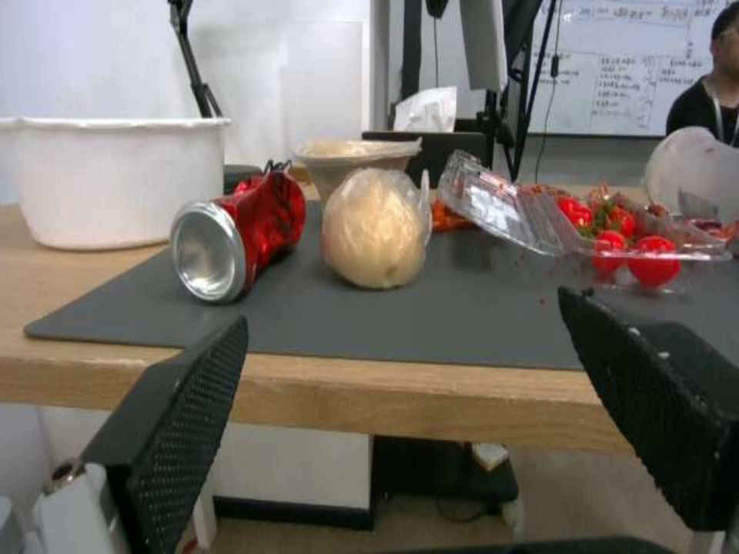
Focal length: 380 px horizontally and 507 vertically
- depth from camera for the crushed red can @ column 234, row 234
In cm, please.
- 24.0 centimeters
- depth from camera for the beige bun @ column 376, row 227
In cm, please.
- 26.8 centimeters
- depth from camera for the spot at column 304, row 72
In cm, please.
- 75.9 centimeters
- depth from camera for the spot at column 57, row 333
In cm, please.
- 22.2 centimeters
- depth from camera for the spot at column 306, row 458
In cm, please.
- 104.8 centimeters
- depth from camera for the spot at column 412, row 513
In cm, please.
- 112.5 centimeters
